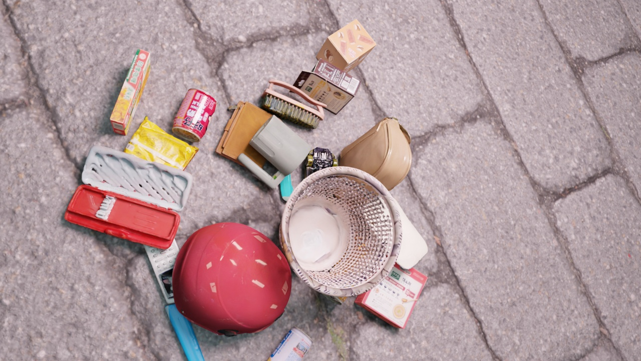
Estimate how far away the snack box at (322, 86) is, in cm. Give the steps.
Edge pixels: (301, 71), (346, 104)
True size ≈ 12.4 cm
Size in pixels = sqrt((346 - 301)^2 + (104 - 71)^2) = 56 px
Focal length ≈ 460 px
Distance = focal length * true size / size in pixels = 460 * 12.4 / 56 = 101.9 cm
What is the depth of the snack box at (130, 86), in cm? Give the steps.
Edge pixels: (147, 51), (115, 133)
True size ≈ 17.3 cm
Size in pixels = sqrt((147 - 115)^2 + (133 - 51)^2) = 88 px
Distance = focal length * true size / size in pixels = 460 * 17.3 / 88 = 90.4 cm
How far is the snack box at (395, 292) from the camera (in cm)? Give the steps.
Edge pixels: (414, 268), (382, 319)
True size ≈ 13.3 cm
Size in pixels = sqrt((414 - 382)^2 + (319 - 268)^2) = 60 px
Distance = focal length * true size / size in pixels = 460 * 13.3 / 60 = 102.0 cm
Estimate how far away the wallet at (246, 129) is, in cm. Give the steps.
Edge pixels: (260, 108), (237, 163)
True size ≈ 12.9 cm
Size in pixels = sqrt((260 - 237)^2 + (163 - 108)^2) = 60 px
Distance = focal length * true size / size in pixels = 460 * 12.9 / 60 = 98.9 cm
